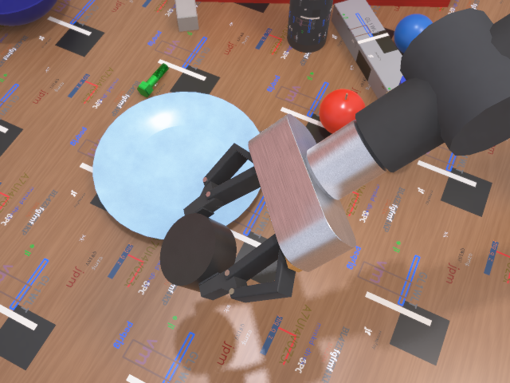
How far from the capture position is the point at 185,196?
64.5 cm

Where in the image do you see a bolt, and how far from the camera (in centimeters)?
(152, 80), 71.8 centimeters

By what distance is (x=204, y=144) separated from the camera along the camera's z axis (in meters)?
0.682

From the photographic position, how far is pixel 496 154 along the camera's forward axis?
0.681 meters

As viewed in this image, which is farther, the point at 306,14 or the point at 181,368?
the point at 306,14

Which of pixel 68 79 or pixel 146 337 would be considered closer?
pixel 146 337

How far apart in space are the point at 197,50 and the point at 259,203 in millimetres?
267

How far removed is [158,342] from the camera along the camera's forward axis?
56.5 cm

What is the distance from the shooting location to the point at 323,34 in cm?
74.3

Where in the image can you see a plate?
(168, 159)

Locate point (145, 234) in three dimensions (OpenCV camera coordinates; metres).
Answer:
(-0.128, 0.050, 0.607)

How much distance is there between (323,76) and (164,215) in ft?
0.996

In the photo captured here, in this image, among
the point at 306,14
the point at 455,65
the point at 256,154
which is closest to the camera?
the point at 455,65

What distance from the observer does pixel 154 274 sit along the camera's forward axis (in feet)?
1.973

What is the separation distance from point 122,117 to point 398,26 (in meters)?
0.403

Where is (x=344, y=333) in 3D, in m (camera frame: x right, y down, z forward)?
(0.098, 0.156, 0.571)

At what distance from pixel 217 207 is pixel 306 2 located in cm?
37.5

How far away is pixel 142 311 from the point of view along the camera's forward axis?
581 mm

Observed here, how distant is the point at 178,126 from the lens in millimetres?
695
